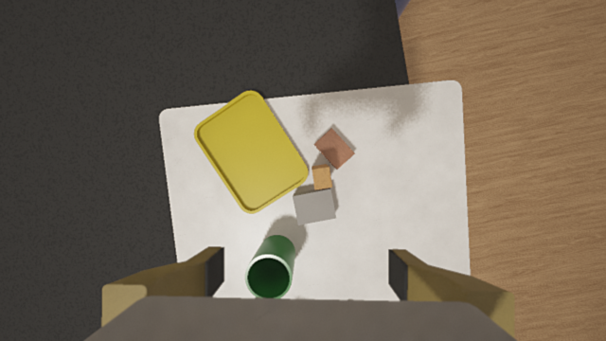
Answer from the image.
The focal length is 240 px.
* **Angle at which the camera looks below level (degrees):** 85 deg
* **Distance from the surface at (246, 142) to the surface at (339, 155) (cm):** 14.7 cm
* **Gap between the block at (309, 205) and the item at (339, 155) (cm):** 2.9 cm
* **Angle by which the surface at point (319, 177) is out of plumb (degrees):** 90 deg
